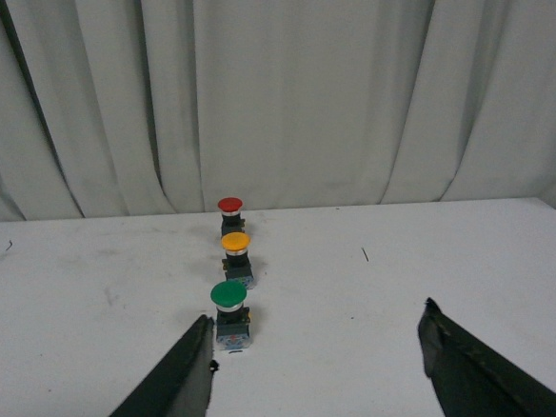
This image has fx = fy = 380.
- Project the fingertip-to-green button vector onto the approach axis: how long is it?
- 23.5 cm
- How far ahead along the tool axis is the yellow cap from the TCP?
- 33.9 cm
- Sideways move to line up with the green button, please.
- left: 5.1 cm
